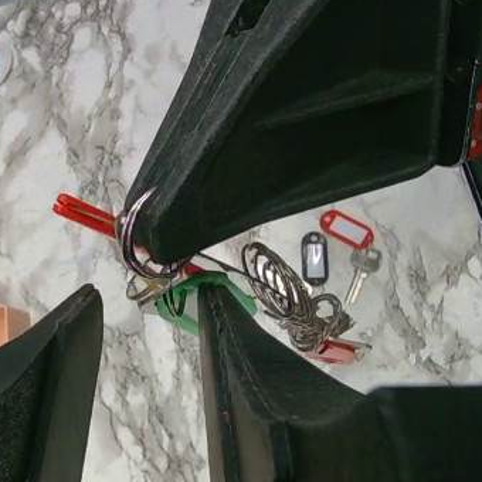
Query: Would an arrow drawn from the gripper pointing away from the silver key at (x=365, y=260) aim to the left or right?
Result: left
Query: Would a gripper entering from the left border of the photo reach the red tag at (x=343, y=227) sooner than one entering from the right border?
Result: no
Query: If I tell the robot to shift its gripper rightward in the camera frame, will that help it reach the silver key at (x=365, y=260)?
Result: yes
